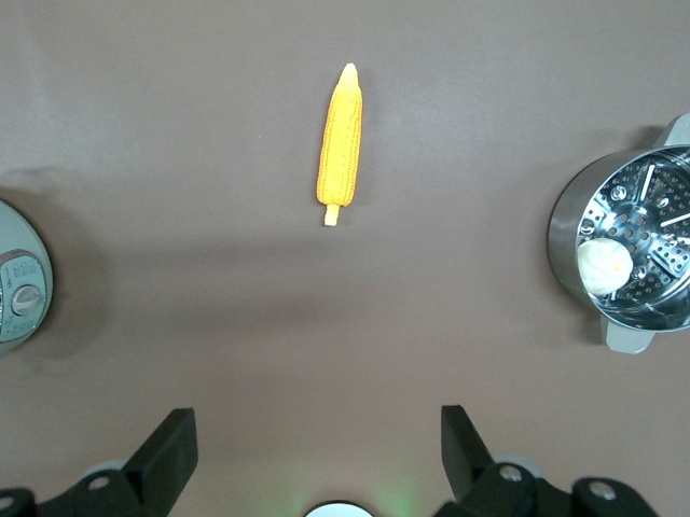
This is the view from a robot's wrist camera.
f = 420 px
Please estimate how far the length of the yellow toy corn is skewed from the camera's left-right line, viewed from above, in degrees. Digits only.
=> 84
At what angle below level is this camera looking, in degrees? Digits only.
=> 78
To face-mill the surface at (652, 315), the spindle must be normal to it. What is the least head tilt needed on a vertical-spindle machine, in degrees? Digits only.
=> 72
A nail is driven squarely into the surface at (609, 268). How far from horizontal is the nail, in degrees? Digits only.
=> 75
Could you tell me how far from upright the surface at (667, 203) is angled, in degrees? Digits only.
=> 82
